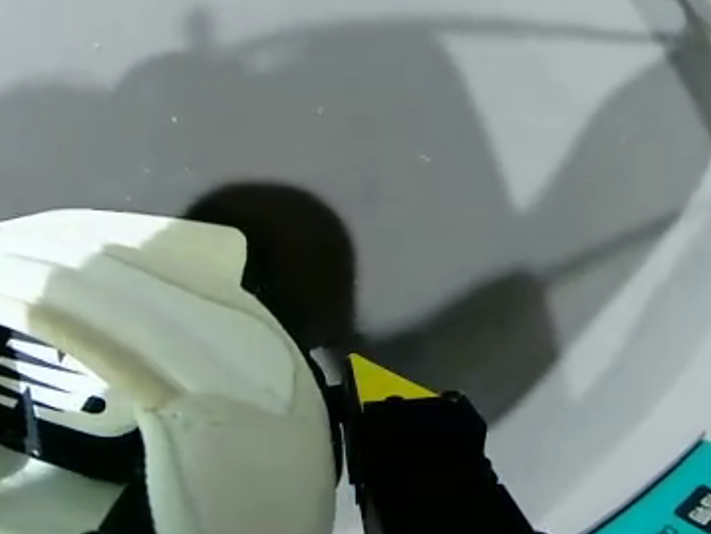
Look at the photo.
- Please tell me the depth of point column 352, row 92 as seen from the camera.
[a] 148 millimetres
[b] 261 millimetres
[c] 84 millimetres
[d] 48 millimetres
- a
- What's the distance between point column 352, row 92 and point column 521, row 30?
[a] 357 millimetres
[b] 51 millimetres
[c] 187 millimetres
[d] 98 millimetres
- d
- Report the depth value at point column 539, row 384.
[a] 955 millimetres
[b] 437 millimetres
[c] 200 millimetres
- c
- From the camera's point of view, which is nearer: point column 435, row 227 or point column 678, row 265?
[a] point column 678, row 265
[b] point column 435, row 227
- b
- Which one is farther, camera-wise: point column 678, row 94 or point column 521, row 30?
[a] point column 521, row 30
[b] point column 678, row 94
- b
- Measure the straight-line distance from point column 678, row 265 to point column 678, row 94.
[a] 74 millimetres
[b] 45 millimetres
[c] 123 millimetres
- c
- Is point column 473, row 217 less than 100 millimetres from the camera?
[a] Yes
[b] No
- b
